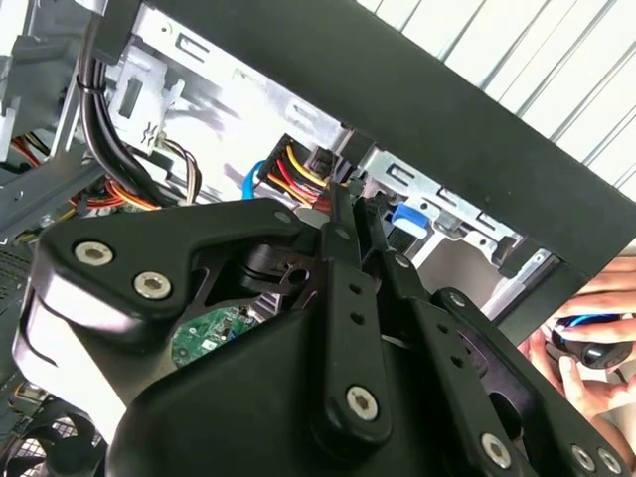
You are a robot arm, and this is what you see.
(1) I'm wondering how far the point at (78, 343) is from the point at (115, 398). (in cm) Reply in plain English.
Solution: Somewhere around 1.2cm.
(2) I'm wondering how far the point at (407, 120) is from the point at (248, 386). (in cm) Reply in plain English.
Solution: Somewhere around 11.5cm.
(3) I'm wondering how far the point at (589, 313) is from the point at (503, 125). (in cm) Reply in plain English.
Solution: Somewhere around 30.3cm.
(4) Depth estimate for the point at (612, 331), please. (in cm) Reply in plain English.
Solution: About 34.5cm.
